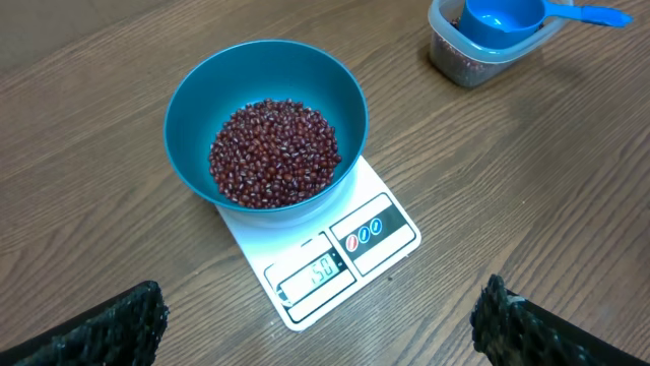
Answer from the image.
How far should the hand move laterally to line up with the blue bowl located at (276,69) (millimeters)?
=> It comes to 49 mm left.
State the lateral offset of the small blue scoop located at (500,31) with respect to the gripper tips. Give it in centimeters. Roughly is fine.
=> For the small blue scoop located at (500,31): 19 cm right.
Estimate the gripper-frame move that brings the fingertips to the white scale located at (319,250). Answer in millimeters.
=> Measured from the fingertips in the gripper frame, the white scale located at (319,250) lies 6 mm left, 119 mm down and 179 mm forward.
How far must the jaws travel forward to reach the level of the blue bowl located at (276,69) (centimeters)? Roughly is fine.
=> Roughly 27 cm.
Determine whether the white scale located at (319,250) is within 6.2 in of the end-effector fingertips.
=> Nope
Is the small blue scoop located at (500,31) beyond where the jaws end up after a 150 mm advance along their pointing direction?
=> Yep
